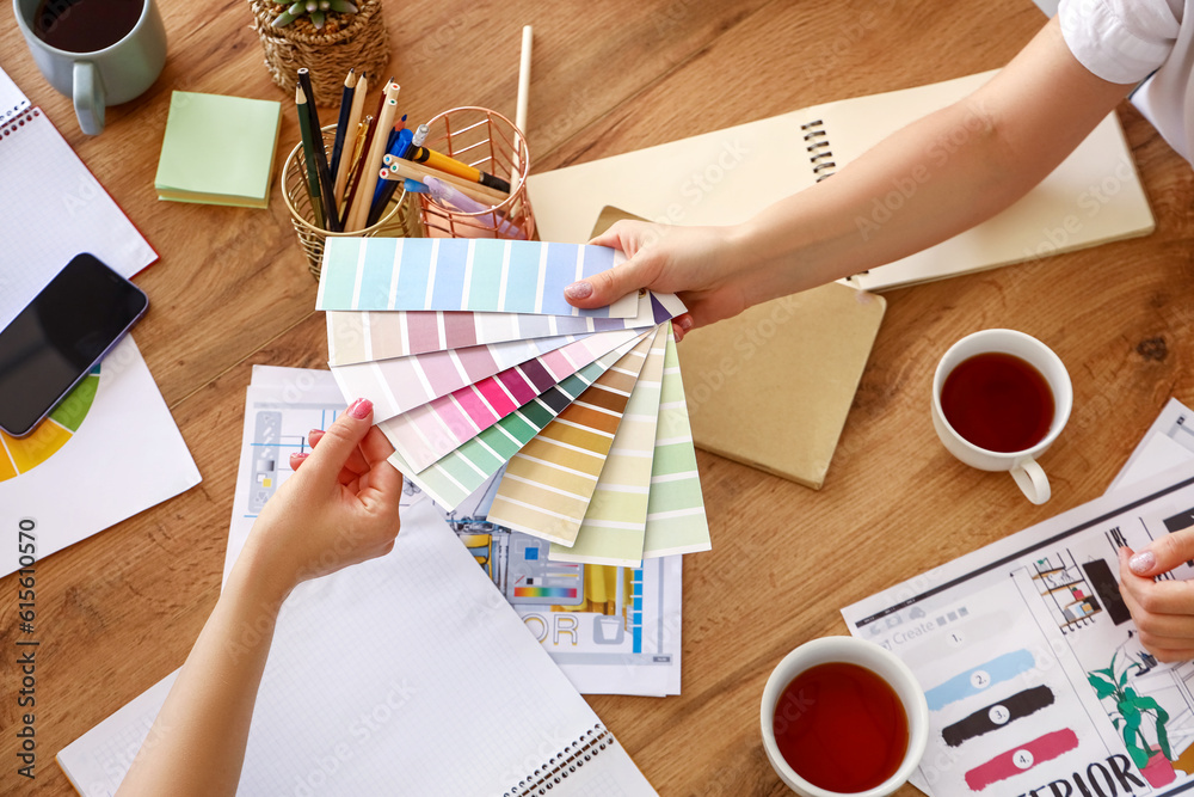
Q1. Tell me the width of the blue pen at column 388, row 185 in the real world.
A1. about 11 mm

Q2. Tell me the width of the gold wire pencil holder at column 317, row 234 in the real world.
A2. about 84 mm

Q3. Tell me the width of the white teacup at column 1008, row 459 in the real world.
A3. about 84 mm

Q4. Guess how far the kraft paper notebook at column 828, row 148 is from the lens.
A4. about 895 mm

